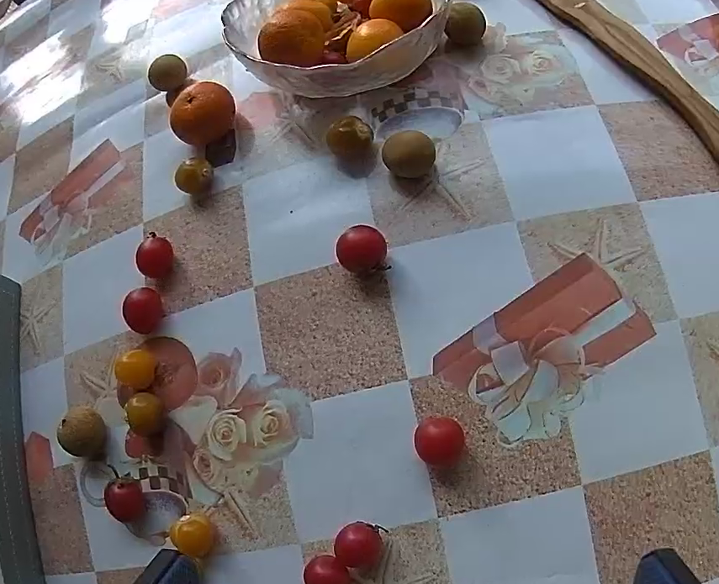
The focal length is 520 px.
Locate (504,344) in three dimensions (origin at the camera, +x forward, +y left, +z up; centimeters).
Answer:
(22.4, -6.5, -2.3)

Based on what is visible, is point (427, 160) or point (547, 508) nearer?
point (547, 508)

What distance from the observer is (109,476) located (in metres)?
0.247

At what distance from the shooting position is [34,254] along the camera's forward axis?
1.006ft

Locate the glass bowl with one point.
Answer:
(258, 44)

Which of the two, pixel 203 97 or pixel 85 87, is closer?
pixel 203 97

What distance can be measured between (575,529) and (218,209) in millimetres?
243

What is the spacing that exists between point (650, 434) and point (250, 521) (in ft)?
0.628

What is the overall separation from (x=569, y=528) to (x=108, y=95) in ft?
1.322

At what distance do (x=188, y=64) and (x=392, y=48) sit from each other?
167 mm

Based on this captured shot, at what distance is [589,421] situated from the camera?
20.6 cm

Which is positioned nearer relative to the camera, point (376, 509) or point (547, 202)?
point (376, 509)

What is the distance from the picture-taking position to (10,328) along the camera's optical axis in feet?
0.925

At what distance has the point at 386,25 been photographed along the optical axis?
0.837 feet

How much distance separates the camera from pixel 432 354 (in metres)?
0.230

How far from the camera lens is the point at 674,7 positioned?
0.264 metres

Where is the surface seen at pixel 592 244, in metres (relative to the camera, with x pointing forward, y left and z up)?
(0.231, -0.110, 0.027)

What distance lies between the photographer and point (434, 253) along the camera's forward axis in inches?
9.62
